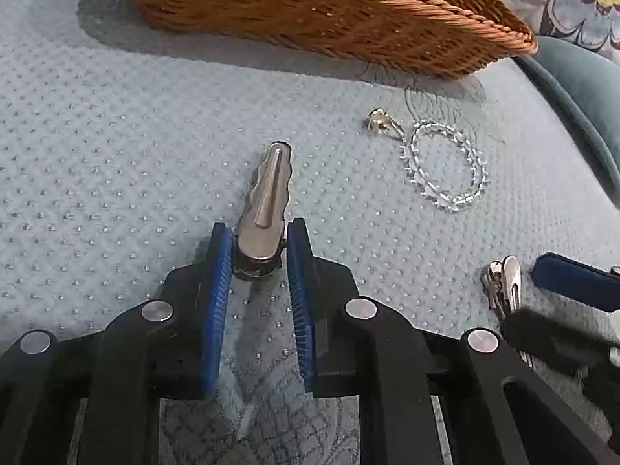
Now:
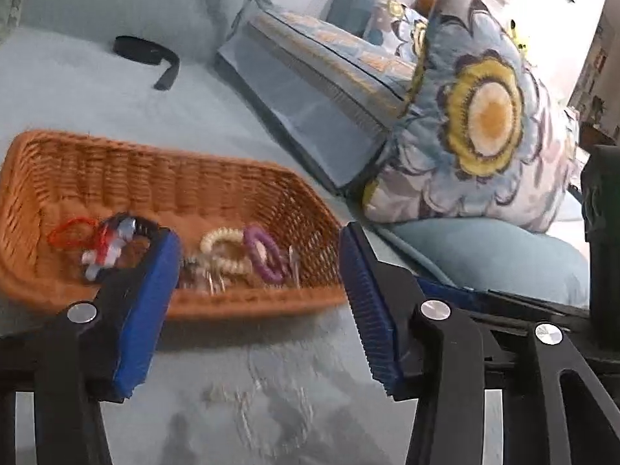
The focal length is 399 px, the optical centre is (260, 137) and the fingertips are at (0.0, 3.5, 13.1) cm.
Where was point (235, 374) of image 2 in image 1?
[393, 109]
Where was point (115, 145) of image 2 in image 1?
out of view
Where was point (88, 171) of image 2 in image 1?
out of view
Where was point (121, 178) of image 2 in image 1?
out of view
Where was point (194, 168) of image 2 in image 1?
out of view
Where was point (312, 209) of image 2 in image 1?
out of view
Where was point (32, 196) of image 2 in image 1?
out of view
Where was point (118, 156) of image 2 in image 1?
out of view
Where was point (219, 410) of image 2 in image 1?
[382, 143]
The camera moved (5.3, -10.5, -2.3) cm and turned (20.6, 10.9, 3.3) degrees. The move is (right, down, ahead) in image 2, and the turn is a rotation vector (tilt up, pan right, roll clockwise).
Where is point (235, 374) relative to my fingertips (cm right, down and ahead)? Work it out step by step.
Match in image 1: (393, 109)
Lens distortion: too large to triangulate
Estimated depth ≈ 24.3 cm
Right of the camera ≈ -1.7 cm
Down from the camera ≈ 16.5 cm
From the fingertips = (right, down, depth) - fingertips = (-1.7, 16.5, 24.3) - (0.0, 3.5, 13.1) = (-1.7, 13.0, 11.2) cm
Is that point where the fingertips would close? no
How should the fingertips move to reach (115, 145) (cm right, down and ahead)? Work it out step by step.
Match in image 1: out of view, so can't triangulate
Estimated depth ≈ 35.0 cm
Right of the camera ≈ -13.3 cm
Down from the camera ≈ 0.7 cm
From the fingertips = (right, down, depth) - fingertips = (-13.3, 0.7, 35.0) - (0.0, 3.5, 13.1) = (-13.3, -2.8, 21.9) cm
Is that point where the fingertips would close? no
